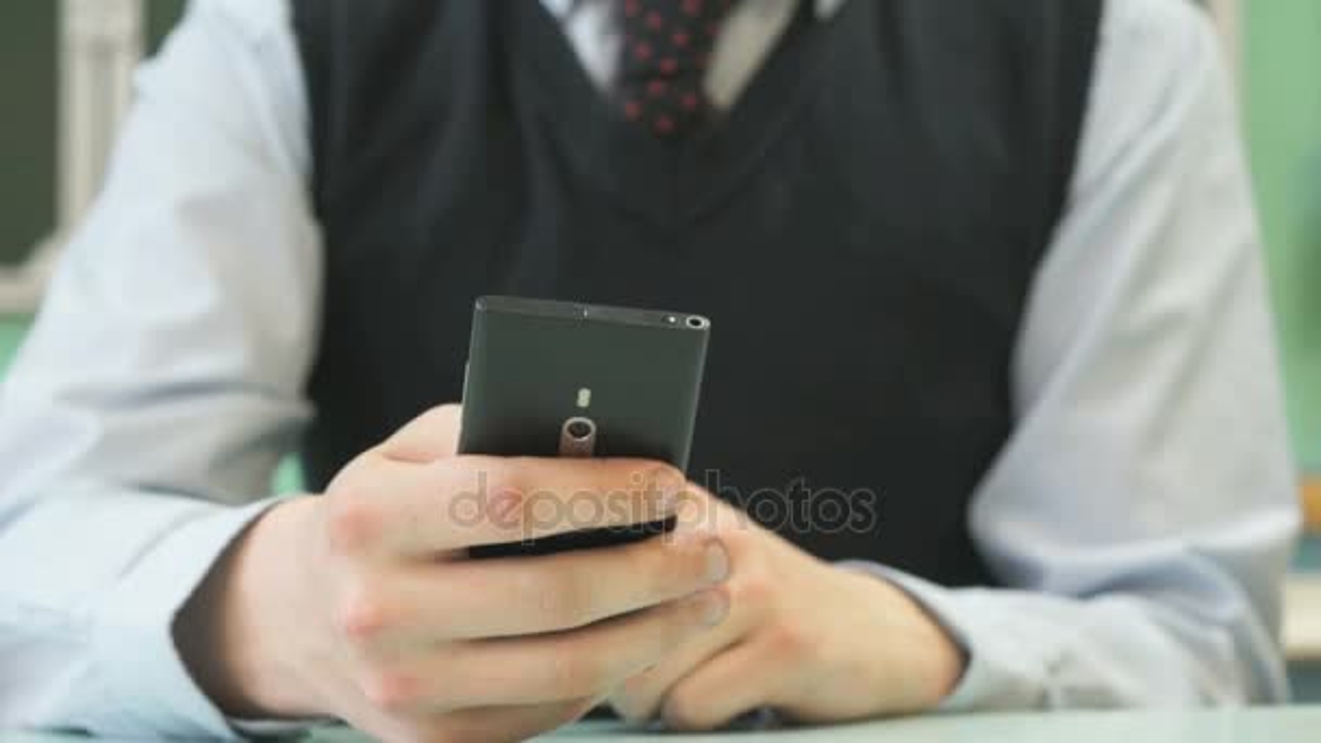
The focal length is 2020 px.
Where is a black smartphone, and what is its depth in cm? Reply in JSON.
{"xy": [581, 394], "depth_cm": 61.3}
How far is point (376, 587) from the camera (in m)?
0.65
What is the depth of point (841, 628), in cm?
83.7
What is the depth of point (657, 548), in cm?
64.4
